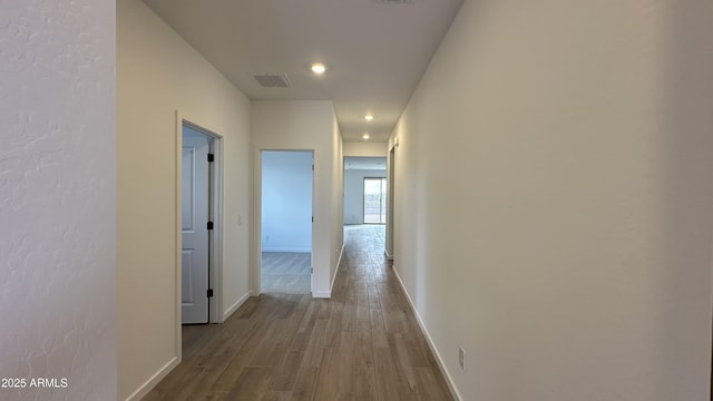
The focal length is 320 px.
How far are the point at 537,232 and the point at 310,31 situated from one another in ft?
7.11

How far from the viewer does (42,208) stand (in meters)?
0.54

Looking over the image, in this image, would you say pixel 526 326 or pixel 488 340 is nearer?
pixel 526 326

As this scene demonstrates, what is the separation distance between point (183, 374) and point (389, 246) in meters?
5.21

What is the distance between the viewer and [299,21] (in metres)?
2.32

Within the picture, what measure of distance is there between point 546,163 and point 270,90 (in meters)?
3.49

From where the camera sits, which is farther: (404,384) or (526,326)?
(404,384)

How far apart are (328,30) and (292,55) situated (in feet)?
1.90

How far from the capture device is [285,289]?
15.8 ft

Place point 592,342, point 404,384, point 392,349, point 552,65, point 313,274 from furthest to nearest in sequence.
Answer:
point 313,274 > point 392,349 > point 404,384 > point 552,65 > point 592,342

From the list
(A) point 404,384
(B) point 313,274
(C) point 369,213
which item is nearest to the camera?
(A) point 404,384

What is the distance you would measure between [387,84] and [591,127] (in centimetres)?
302

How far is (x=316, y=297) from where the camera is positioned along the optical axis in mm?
4352

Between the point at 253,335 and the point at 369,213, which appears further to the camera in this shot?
the point at 369,213

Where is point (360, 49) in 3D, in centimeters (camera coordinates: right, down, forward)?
(3, -131, 277)

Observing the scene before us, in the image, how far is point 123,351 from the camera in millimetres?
1987

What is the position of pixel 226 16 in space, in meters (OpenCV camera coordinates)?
(-0.92, -1.30, 2.26)

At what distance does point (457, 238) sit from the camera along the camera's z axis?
2.16 meters

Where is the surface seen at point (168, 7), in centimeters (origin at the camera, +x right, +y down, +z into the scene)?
(-126, -130, 215)

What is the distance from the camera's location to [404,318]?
12.1ft

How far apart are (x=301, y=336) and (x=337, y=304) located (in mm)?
983

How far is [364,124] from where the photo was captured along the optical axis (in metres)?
5.95

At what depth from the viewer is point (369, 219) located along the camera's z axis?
49.9ft
